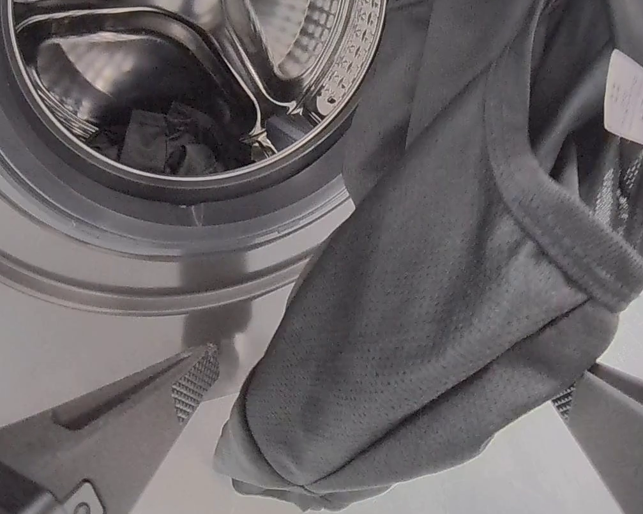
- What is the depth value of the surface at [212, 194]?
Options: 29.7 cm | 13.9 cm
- 29.7 cm
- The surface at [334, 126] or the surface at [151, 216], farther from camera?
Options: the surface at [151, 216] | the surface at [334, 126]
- the surface at [334, 126]
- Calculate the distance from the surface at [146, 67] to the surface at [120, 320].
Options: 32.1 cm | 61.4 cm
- 32.1 cm
